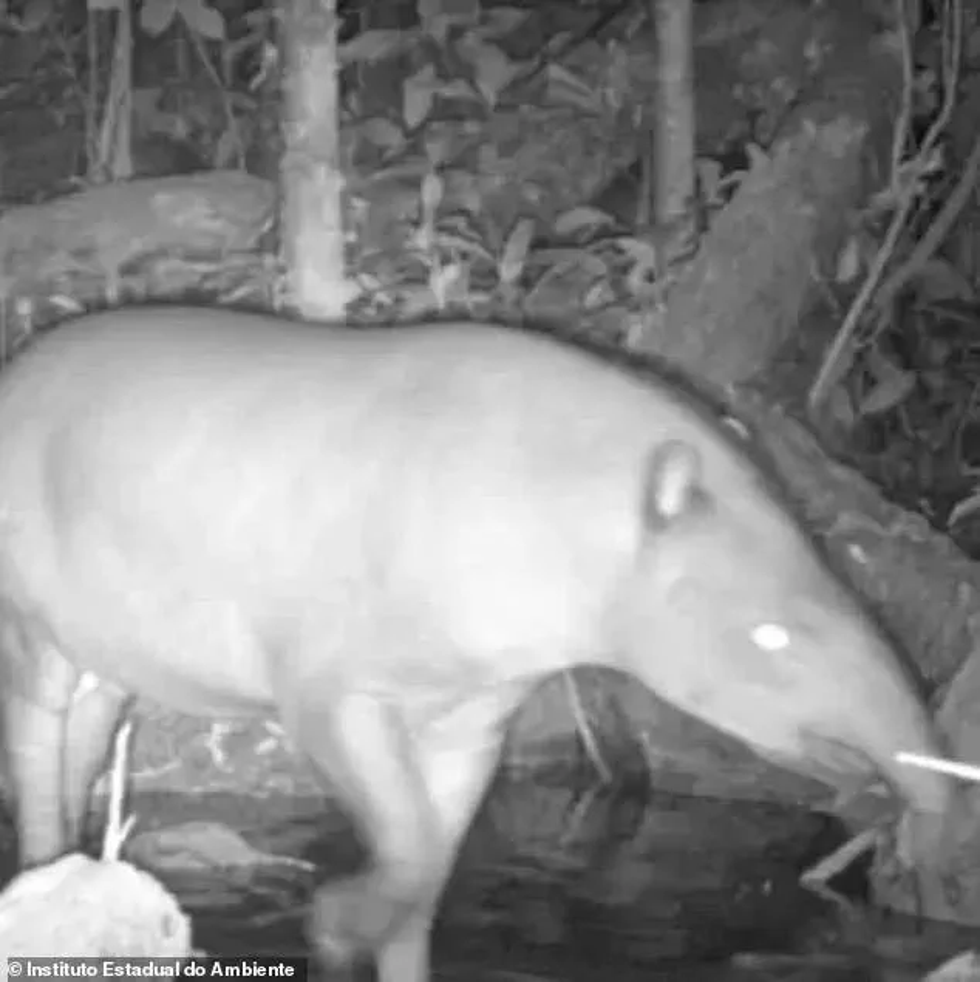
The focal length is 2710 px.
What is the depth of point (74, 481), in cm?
361.1
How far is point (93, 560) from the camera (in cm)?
359.1
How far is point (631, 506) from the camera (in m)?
3.396
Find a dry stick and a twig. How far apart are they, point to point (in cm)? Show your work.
Dry stick: at (860, 305), depth: about 423.5 cm
Twig: at (118, 797), depth: about 372.1 cm
Offset across the image: about 130.2 cm
Depth offset = 423.5 - 372.1 = 51.4 cm
Straight-line distance = sqrt(offset across the image^2 + depth offset^2) = sqrt(130.2^2 + 51.4^2) = 140.0 cm
